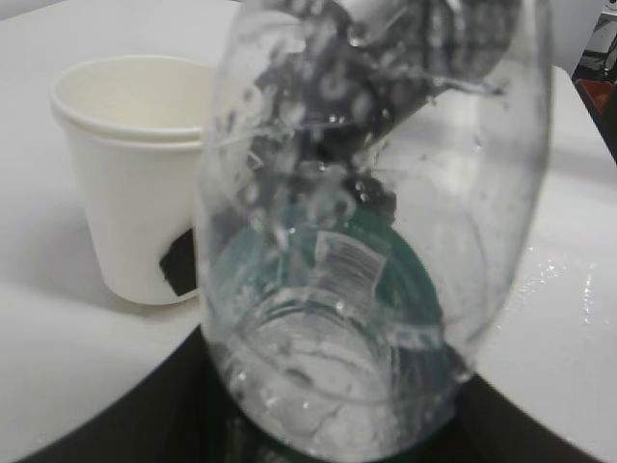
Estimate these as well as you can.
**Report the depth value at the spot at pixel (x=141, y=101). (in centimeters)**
21 cm

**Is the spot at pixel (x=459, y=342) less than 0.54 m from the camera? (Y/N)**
Y

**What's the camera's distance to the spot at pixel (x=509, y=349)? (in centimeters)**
22 cm

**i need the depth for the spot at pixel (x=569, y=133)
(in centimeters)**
43 cm

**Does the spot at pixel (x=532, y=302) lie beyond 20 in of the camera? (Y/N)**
N

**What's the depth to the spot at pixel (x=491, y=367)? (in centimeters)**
21 cm

